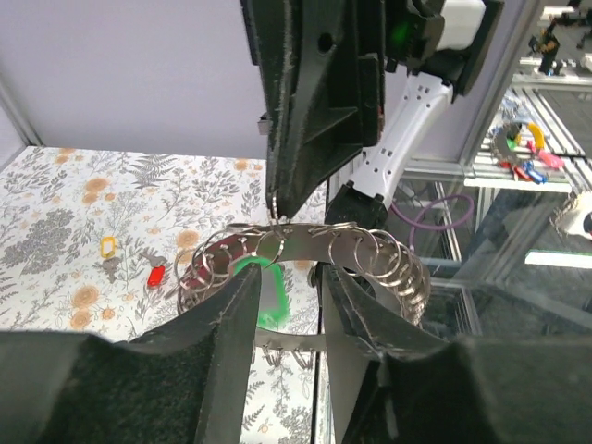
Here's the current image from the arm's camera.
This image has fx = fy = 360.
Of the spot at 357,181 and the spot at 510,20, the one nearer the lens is the spot at 357,181.
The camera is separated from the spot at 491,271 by 63.1 centimetres.
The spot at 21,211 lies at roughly 68.8 centimetres from the camera.
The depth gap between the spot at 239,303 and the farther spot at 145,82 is 64.5 centimetres.
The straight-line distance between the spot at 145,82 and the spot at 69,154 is 25.1 centimetres.
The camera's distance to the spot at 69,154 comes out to 81.3 centimetres.
